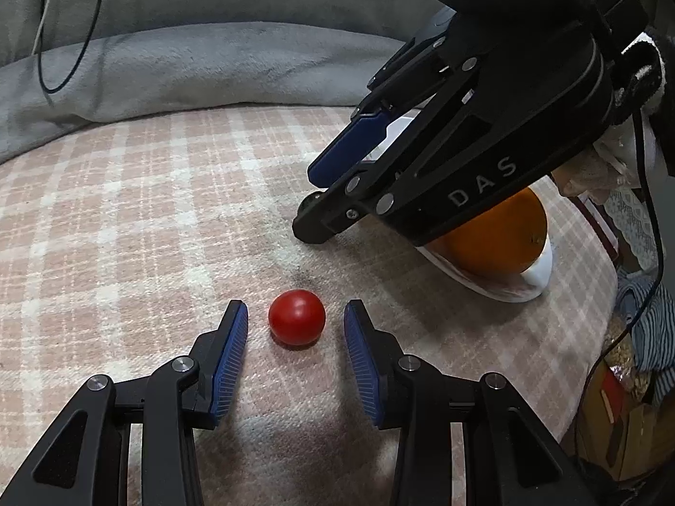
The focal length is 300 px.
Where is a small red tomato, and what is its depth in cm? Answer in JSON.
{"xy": [297, 314], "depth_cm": 11.8}
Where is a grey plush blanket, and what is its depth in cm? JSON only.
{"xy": [223, 13], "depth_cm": 21.8}
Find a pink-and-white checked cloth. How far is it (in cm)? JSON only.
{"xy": [90, 256], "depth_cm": 13.1}
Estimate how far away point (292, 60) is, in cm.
24.6
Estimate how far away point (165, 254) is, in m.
0.144
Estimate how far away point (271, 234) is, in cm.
16.6
